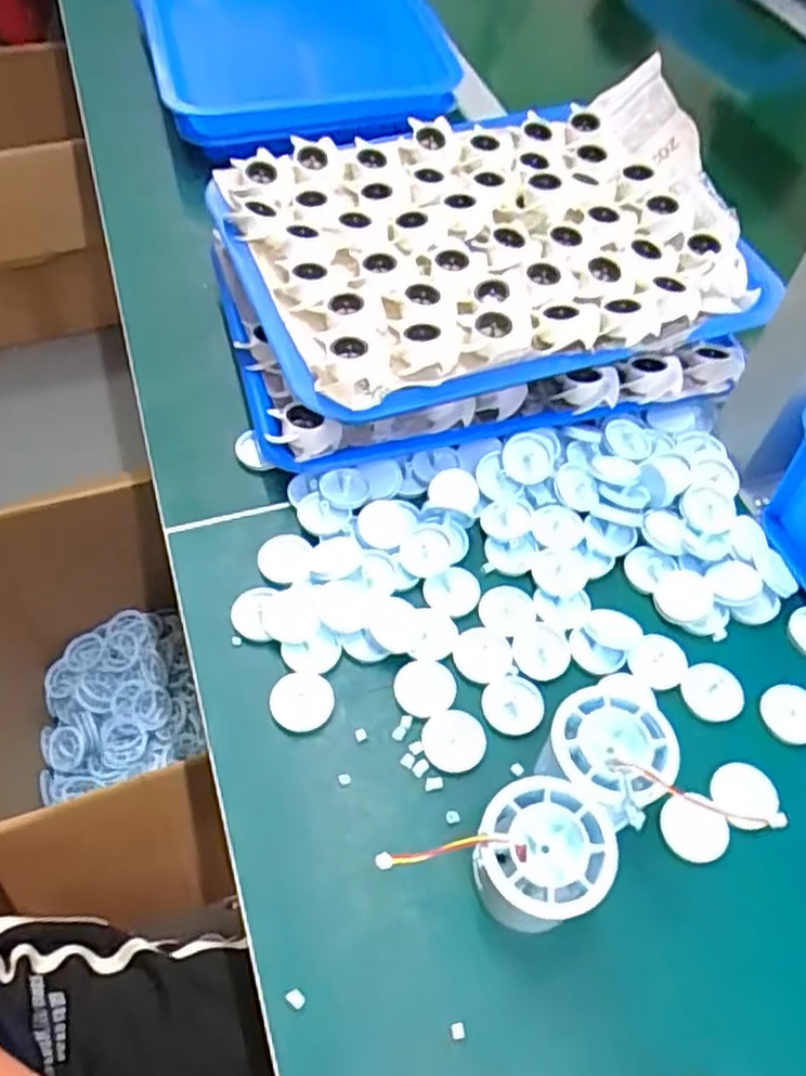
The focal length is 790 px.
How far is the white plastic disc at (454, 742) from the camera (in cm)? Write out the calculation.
Edges: (421, 742), (487, 742)
Actual span ≈ 3.3 cm
Span in pixels = 487 - 421 = 66 px
Distance = focal length * actual span / span in pixels = 790 * 3.3 / 66 = 39.5 cm
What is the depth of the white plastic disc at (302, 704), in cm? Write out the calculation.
Edges: (269, 703), (335, 703)
Actual span ≈ 3.4 cm
Span in pixels = 335 - 269 = 66 px
Distance = focal length * actual span / span in pixels = 790 * 3.4 / 66 = 40.7 cm
